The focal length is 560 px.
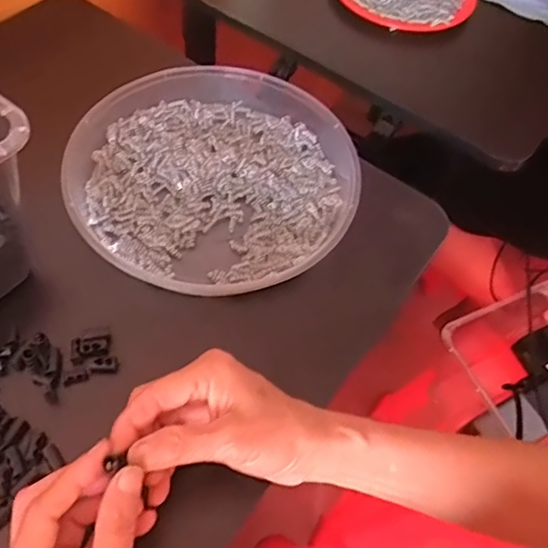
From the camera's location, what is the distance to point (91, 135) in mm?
461

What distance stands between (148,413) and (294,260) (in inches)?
6.64

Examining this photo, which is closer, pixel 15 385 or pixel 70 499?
pixel 70 499

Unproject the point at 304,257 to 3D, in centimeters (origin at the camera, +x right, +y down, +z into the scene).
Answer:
(2.3, -1.3, 42.4)

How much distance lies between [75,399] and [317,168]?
26.9 cm

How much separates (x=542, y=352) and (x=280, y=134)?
453 mm

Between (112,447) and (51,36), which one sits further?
(51,36)

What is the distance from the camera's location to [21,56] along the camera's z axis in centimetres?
61.3

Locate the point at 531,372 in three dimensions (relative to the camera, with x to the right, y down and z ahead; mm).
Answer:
(323, 122, 725)

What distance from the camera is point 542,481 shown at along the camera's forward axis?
1.119ft

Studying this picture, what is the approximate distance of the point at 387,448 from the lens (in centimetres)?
33.0

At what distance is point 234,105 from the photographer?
20.66 inches

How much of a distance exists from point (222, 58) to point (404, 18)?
26.4 cm

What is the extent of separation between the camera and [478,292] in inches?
39.51

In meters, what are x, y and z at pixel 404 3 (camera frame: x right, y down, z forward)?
(0.148, -0.305, 0.622)

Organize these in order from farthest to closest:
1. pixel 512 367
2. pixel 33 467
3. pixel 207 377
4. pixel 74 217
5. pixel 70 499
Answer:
pixel 512 367
pixel 74 217
pixel 33 467
pixel 207 377
pixel 70 499

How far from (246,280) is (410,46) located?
400mm

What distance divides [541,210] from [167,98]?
48.6cm

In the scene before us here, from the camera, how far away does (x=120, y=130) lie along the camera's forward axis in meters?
0.484

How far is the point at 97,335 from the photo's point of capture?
1.265ft

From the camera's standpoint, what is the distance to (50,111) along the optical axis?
2.140ft

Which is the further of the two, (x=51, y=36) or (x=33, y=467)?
(x=51, y=36)

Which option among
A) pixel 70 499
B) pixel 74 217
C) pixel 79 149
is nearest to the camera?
pixel 70 499
